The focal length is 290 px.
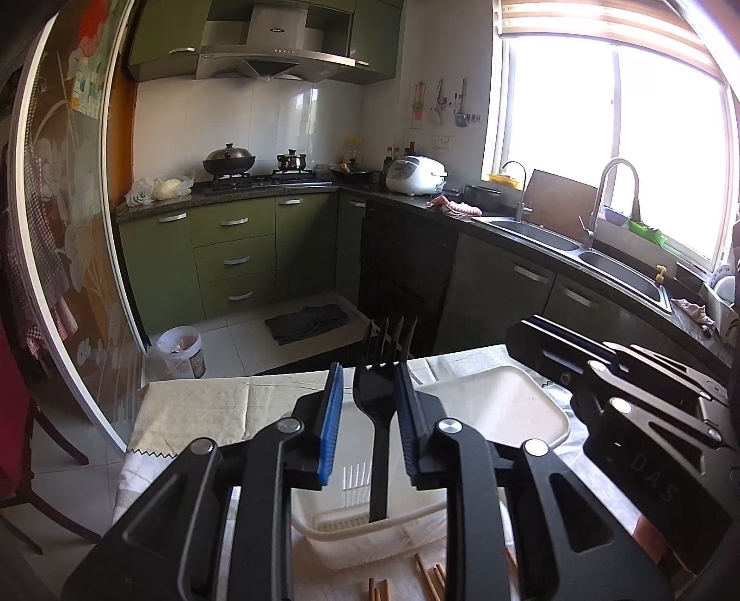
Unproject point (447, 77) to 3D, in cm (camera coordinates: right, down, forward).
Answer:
(49.2, -139.8, 130.6)

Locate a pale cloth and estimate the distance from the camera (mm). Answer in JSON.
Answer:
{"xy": [199, 407], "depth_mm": 279}

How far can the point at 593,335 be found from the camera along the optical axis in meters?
0.625

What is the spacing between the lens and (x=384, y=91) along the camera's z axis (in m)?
1.674

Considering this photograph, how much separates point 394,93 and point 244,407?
6.898 feet

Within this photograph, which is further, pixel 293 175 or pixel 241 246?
pixel 293 175

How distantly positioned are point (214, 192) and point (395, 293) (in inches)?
43.19

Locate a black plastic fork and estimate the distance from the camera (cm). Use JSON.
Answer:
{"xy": [382, 407], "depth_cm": 11.6}

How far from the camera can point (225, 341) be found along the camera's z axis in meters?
1.474

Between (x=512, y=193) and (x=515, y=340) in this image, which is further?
(x=512, y=193)

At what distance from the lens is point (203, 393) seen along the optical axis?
0.298 metres

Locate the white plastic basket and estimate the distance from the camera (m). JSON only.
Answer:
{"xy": [532, 416], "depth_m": 0.134}

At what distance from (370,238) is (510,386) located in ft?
4.398

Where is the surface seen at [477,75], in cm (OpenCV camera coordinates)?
(63.2, -130.3, 114.9)

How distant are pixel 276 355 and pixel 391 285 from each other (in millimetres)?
698

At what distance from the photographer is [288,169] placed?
1.593 m

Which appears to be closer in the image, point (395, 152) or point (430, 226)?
point (430, 226)

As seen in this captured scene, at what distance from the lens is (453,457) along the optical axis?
0.068 m

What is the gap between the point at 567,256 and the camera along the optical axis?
2.332 ft

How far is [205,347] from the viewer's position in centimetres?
140.0
